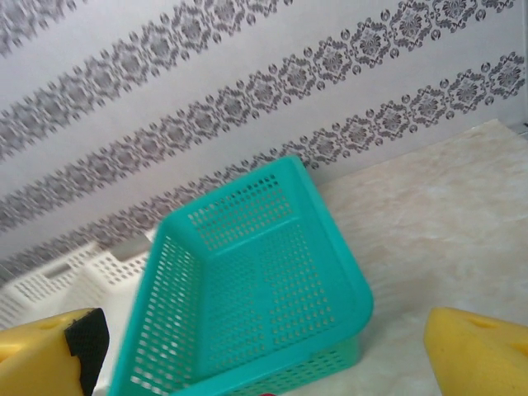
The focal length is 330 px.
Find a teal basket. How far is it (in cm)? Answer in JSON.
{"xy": [253, 305], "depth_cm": 44.8}
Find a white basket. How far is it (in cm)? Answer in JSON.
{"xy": [31, 297], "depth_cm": 73.4}
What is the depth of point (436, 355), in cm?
8.9
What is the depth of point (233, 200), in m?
0.557
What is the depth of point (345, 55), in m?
0.500
